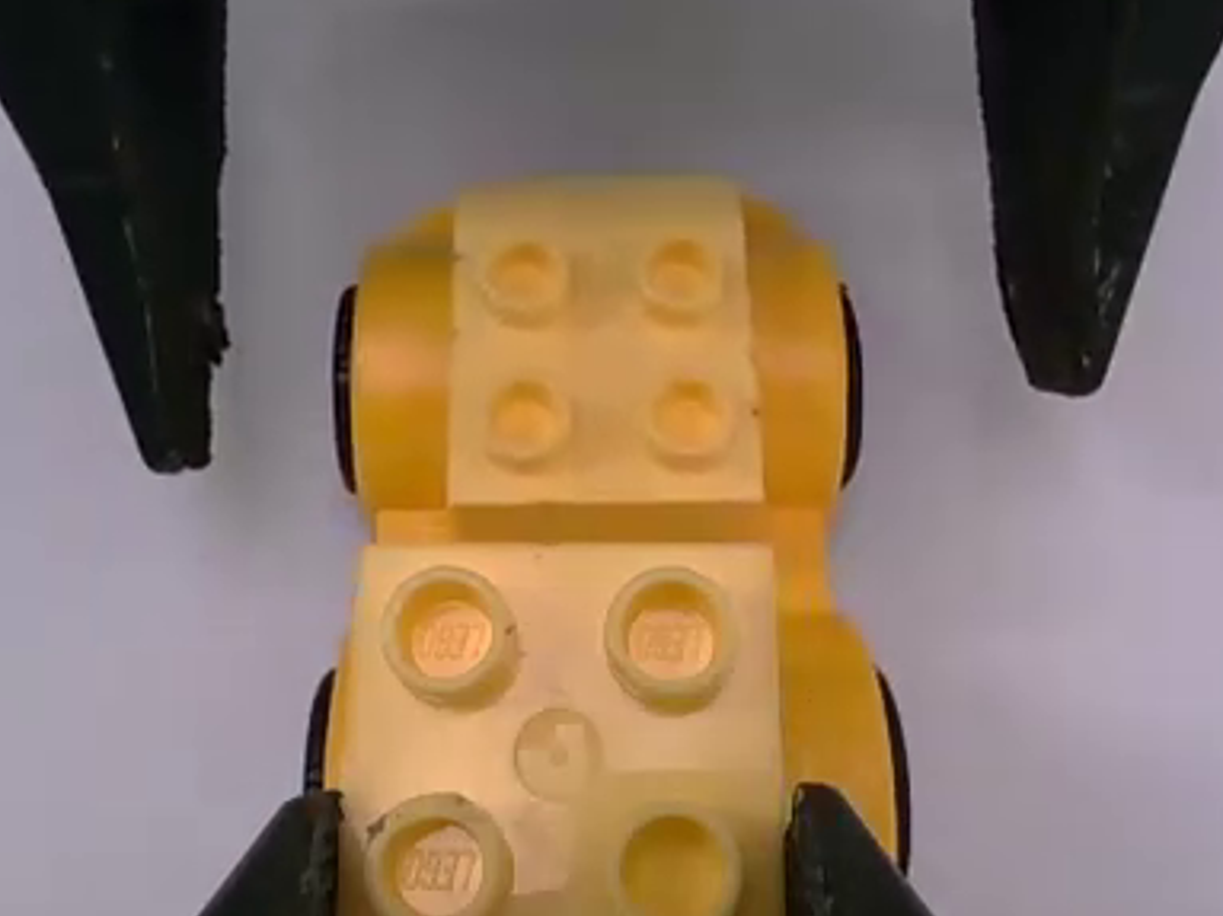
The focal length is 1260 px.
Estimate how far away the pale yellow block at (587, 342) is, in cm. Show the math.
Real span: about 3.1 cm
Endpoints: (456, 344), (753, 340)
Span in the image = sqrt((753 - 456)^2 + (344 - 340)^2) = 297 px
Distance from the camera = focal length * real span / span in the image = 1260 * 3.1 / 297 = 13.2 cm
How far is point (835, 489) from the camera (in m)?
0.144
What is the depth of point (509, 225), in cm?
13.6
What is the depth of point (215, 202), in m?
0.148
